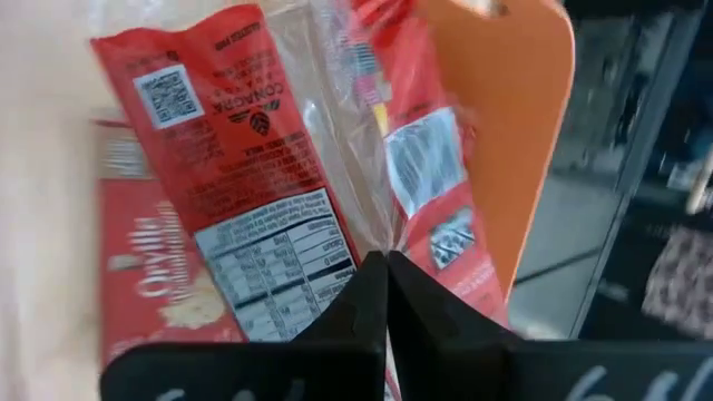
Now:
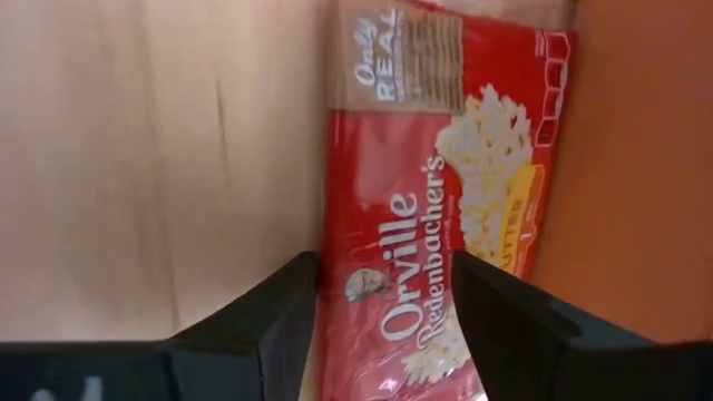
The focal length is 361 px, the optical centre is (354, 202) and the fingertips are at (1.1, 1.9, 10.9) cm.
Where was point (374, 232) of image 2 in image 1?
[125, 236]
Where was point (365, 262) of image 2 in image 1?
[119, 252]
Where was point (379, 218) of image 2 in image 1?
[127, 229]
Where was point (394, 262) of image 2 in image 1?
[143, 252]
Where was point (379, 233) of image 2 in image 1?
[128, 236]
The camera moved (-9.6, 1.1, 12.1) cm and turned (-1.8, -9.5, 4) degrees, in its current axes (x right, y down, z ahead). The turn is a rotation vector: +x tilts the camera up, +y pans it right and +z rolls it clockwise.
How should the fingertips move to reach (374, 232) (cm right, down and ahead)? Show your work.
In image 1: (125, 236)
Lens distortion: small
With the camera's turn undone = (125, 236) rotated by (1.8, 9.5, -4) degrees = (204, 235)
Shift in x = 204 - 374 = -170 px
Pixels from centre = 204 - 354 = -150 px
Depth = (focal length * move right - pixels from centre * move ahead) / shift = (361 * (-9.6) - (-150) * 12.1) / (-170) = (-3465.6 - (-1815)) / (-170) = -1650.6 / (-170) = 9.7 cm
Right of the camera = (x - centre x) * depth / focal length = (374 - 354) * 9.7 / 361 = 0.5 cm
Down from the camera = (y - centre y) * depth / focal length = (232 - 202) * 9.7 / 361 = 0.8 cm
From the fingertips = (right, down, depth) - fingertips = (0.5, 0.8, 9.7) - (1.1, 1.9, 10.9) = (-0.6, -1.1, -1.2) cm
Between the fingers? maybe
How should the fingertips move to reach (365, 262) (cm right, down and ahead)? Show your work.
In image 1: (119, 252)
Lens distortion: small
With the camera's turn undone = (119, 252) rotated by (1.8, 9.5, -4) degrees = (200, 250)
Shift in x = 200 - 365 = -165 px
Pixels from centre = 200 - 354 = -154 px
Depth = (focal length * move right - pixels from centre * move ahead) / shift = (361 * (-9.6) - (-154) * 12.1) / (-165) = (-3465.6 - (-1863.4)) / (-165) = -1602.2 / (-165) = 9.7 cm
Right of the camera = (x - centre x) * depth / focal length = (365 - 354) * 9.7 / 361 = 0.3 cm
Down from the camera = (y - centre y) * depth / focal length = (262 - 202) * 9.7 / 361 = 1.6 cm
From the fingertips = (right, down, depth) - fingertips = (0.3, 1.6, 9.7) - (1.1, 1.9, 10.9) = (-0.8, -0.3, -1.2) cm
Between the fingers? yes
